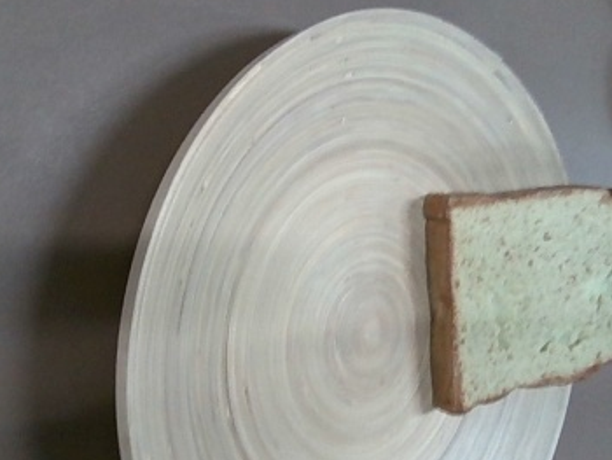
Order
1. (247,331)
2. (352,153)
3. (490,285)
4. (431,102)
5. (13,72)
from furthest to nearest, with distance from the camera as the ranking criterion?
(490,285) > (431,102) > (352,153) > (247,331) > (13,72)

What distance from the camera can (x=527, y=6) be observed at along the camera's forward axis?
44.6cm

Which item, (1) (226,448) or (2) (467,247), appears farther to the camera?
(2) (467,247)

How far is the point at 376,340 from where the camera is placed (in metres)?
0.35

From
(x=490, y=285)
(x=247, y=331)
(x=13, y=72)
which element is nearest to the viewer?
(x=13, y=72)

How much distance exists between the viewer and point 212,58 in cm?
29.2

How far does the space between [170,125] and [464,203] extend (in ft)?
0.52

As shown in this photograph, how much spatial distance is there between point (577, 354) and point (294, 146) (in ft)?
0.71

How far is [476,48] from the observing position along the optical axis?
0.34 metres

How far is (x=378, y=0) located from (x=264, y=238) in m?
0.15

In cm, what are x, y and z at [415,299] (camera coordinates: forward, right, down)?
(36.8, 5.8, 3.7)

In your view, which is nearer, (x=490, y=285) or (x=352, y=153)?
(x=352, y=153)

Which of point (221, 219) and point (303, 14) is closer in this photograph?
point (221, 219)

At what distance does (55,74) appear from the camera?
244 mm

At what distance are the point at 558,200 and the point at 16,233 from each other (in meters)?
0.28

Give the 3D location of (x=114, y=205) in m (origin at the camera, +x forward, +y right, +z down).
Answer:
(0.263, -0.076, -0.010)

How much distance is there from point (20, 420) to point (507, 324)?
0.25 metres

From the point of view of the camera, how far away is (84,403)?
256 mm

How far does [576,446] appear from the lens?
504 millimetres

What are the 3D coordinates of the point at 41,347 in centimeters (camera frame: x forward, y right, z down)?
(24.3, -9.9, 4.4)

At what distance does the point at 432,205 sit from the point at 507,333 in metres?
0.08

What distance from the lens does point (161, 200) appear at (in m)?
0.23

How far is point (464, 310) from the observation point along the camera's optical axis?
0.36 meters
